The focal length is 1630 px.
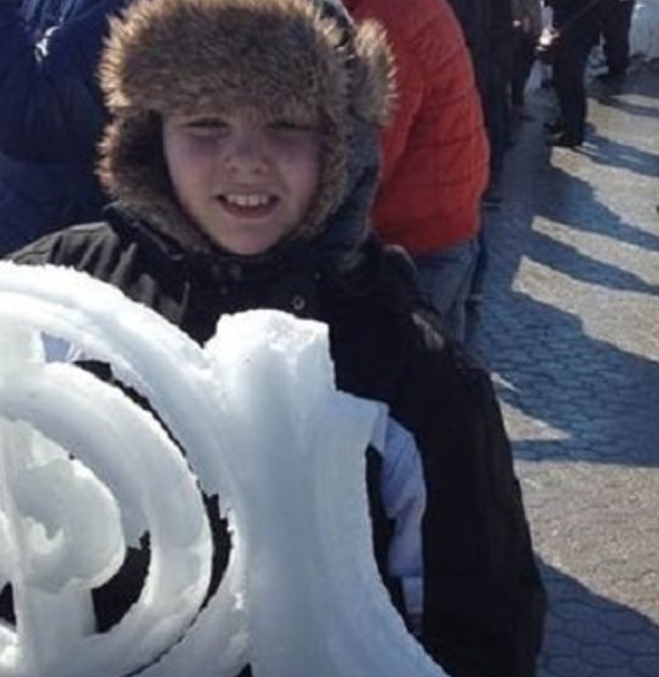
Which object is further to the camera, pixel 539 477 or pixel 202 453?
pixel 539 477

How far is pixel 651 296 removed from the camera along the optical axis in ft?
30.3

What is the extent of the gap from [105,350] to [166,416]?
76 millimetres

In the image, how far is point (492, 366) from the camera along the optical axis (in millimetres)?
7666

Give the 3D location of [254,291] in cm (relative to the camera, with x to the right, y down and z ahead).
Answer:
(-8, -5, 183)

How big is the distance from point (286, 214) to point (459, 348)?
0.25 metres

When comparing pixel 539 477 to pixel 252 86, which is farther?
pixel 539 477

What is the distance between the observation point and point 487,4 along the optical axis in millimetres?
9761

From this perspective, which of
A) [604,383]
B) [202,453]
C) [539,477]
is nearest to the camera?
[202,453]

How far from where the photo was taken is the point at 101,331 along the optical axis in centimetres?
136

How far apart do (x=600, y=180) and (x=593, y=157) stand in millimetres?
1241

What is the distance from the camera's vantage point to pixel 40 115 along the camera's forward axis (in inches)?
96.6

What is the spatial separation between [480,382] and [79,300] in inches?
23.5

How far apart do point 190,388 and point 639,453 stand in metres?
5.14

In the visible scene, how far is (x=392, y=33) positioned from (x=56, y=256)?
2.08m

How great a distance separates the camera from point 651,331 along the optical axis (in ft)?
27.7

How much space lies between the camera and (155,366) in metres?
1.36

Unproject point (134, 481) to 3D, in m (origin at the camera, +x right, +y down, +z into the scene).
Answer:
(-0.16, 0.12, 1.37)

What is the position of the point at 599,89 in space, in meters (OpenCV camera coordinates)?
(3.23, -2.97, 19.92)

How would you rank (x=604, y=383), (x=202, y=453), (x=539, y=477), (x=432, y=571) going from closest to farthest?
(x=202, y=453), (x=432, y=571), (x=539, y=477), (x=604, y=383)

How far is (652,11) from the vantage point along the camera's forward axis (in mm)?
22765

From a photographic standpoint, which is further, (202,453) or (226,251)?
(226,251)

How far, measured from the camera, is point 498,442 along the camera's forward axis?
5.96 feet
